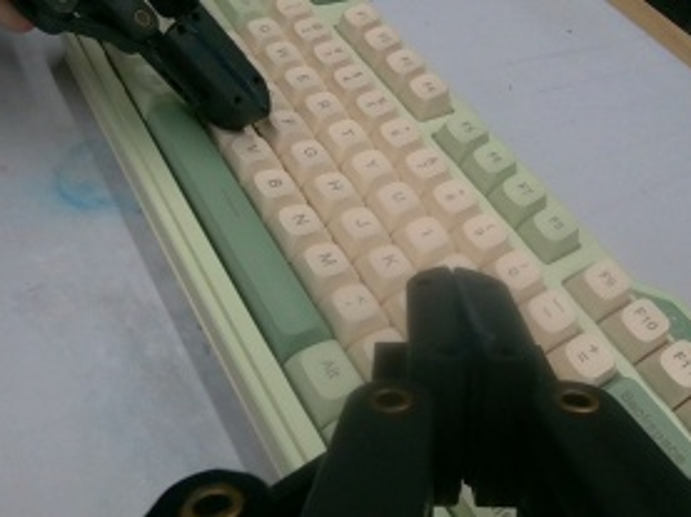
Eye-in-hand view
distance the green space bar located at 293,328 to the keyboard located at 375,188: 7.0 cm.
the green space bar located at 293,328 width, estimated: 1.7 cm.
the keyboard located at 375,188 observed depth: 20.5 cm.
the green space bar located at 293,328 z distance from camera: 16.2 cm.
